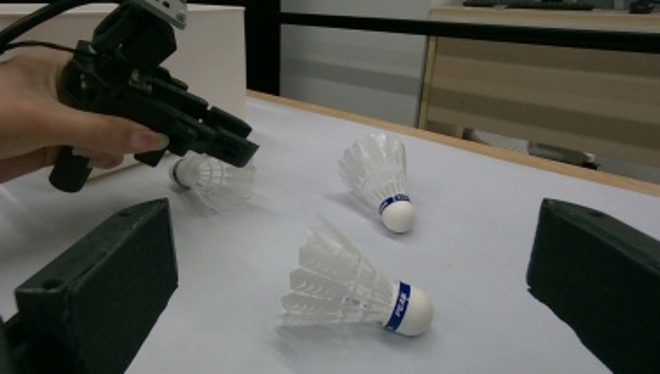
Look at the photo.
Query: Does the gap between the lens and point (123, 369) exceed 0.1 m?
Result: no
